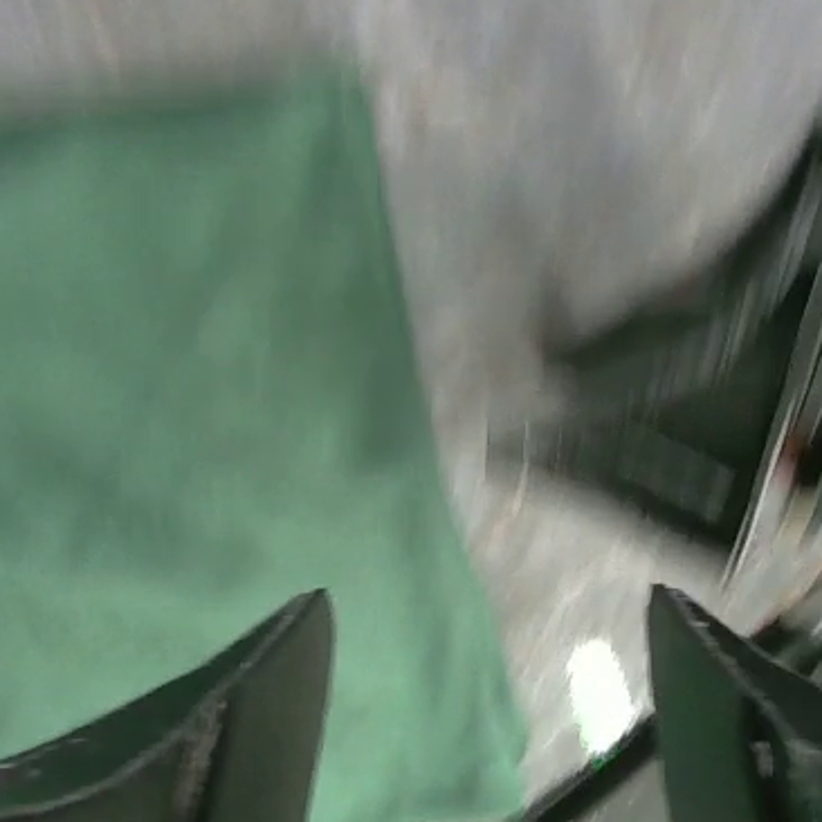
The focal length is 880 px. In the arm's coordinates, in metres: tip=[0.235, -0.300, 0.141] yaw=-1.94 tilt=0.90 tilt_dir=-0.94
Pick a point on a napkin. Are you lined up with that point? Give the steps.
Napkin: pixel (59, 409)
Spot straight below the gripper: (239, 510)
Error right in the picture ≈ -0.046 m
Error up in the picture ≈ 0.030 m
Picture right, in the arm's axes = (cos(yaw), sin(yaw)) = (cos(-1.94), sin(-1.94)) = (-0.361, -0.933)
Picture up, in the arm's axes = (-sin(yaw), cos(yaw)) = (0.933, -0.361)
Move = error right × picture right + error up × picture up = -0.046 × (-0.361, -0.933) + 0.030 × (0.933, -0.361) = (0.045, 0.032) m
Target = tip + move = (0.235, -0.300) + (0.045, 0.032) = (0.280, -0.268) m
Length of the move = √(0.045² + 0.032²) = 0.055 m
Lined up (within 0.02 m)? 0.055 ≥ 0.02, so no
